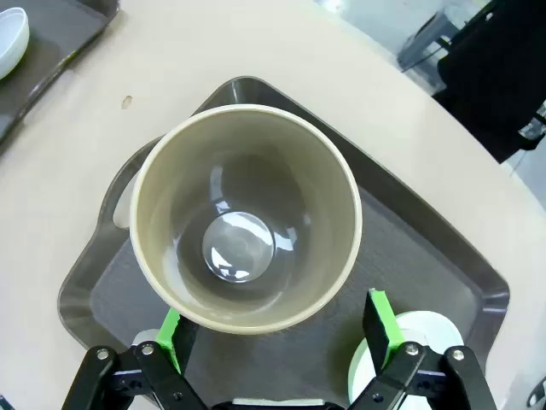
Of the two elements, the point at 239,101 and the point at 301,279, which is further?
the point at 239,101

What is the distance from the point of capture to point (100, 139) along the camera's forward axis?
272 mm

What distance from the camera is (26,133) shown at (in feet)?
0.856

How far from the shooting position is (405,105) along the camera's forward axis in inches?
12.96

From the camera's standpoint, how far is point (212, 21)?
12.51 inches

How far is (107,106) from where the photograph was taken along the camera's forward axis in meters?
0.280

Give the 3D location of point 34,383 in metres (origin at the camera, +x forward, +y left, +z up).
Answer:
(0.212, 0.245, -0.178)

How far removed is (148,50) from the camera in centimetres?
29.9

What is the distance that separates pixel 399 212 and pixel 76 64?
0.398m

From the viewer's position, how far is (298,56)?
1.055 feet

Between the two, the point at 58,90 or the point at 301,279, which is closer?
the point at 301,279

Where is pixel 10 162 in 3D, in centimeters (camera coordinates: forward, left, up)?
(25.2, 29.1, 5.3)

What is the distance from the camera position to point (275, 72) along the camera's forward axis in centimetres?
31.3

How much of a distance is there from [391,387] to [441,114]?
358 millimetres

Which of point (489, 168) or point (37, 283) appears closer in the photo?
point (37, 283)

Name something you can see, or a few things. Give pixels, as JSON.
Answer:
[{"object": "mint green bowl", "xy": [426, 328]}]

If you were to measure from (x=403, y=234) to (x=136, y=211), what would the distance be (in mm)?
261

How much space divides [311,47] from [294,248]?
26.4 cm
